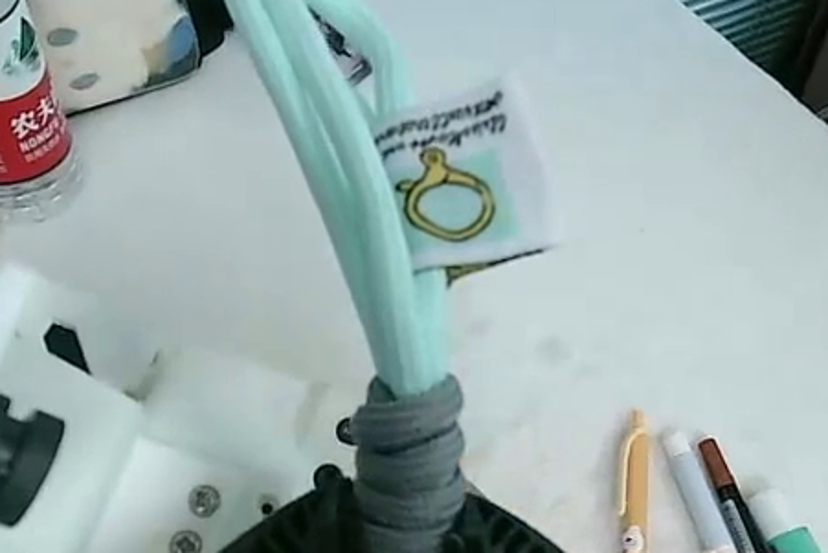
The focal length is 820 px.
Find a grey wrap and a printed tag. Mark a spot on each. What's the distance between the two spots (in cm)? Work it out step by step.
Grey wrap: at (412, 495), depth ≈ 12.4 cm
Printed tag: at (459, 155), depth ≈ 12.3 cm
Gap across the image ≈ 5.1 cm
Depth gap = 12.4 - 12.3 = 0.1 cm
Distance = √(gap across the image² + depth gap²) = √(5.1² + 0.1²) = 5.1 cm
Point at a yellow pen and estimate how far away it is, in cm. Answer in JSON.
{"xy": [636, 449], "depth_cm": 41.1}
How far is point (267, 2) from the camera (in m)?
0.119
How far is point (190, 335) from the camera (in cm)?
41.8
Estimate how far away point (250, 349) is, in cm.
41.8
